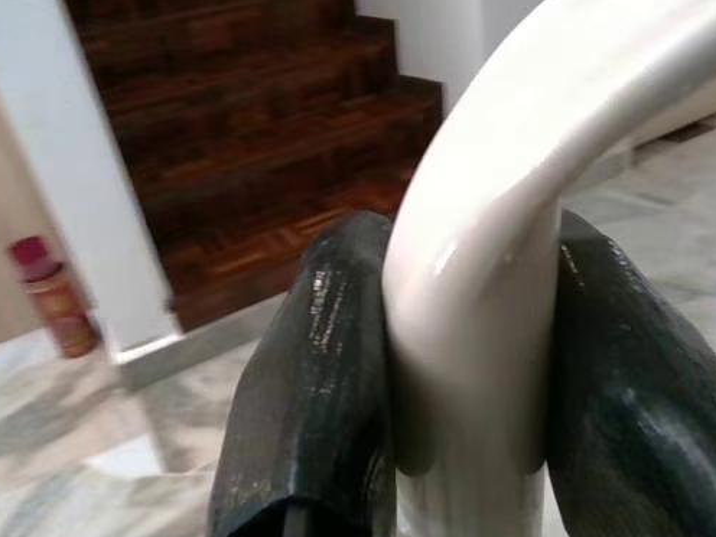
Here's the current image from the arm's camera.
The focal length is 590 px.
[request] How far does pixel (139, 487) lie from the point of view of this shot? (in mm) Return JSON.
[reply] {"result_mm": 1063}
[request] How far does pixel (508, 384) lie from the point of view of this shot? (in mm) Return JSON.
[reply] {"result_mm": 64}
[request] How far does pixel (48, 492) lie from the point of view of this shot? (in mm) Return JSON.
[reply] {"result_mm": 1087}
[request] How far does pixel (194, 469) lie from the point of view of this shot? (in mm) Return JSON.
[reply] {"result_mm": 1073}
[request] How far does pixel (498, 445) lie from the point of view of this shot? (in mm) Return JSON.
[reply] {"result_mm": 70}
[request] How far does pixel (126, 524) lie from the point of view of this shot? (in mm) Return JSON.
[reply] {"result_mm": 1003}
